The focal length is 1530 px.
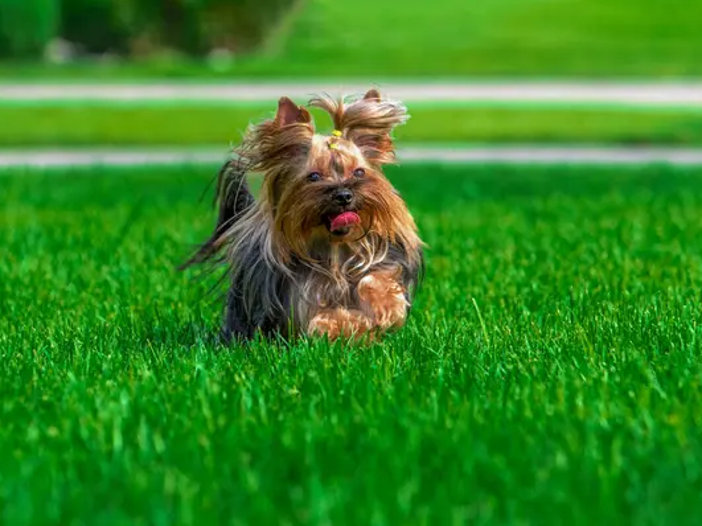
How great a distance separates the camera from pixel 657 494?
155 inches

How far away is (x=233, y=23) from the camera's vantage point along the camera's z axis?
1262 inches

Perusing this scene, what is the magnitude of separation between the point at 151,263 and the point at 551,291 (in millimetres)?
2593

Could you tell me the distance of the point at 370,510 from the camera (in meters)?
3.79

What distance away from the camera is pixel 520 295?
7.53m

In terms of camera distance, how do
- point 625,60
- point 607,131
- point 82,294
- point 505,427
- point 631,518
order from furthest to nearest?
point 625,60, point 607,131, point 82,294, point 505,427, point 631,518

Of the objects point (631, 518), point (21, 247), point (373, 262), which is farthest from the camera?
point (21, 247)

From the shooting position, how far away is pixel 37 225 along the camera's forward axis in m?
11.0

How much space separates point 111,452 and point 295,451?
540 mm

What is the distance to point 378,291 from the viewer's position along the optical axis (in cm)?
600

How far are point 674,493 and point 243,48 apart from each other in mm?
29445

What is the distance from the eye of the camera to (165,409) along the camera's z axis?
4.91m

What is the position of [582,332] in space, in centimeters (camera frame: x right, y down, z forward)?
(93, 28, 614)

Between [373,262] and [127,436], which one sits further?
[373,262]

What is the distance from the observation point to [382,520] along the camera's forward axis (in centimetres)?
370

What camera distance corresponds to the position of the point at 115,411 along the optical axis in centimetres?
482

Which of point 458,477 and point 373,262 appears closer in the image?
point 458,477

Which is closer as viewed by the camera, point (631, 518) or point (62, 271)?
point (631, 518)

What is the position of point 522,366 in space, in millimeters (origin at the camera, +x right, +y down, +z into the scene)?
(611, 369, 5440)

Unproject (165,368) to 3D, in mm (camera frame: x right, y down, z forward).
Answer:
(-685, 389, 5674)

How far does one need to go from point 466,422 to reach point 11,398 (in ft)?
5.20

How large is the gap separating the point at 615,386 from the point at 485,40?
100.0 ft

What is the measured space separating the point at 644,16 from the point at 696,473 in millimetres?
34493
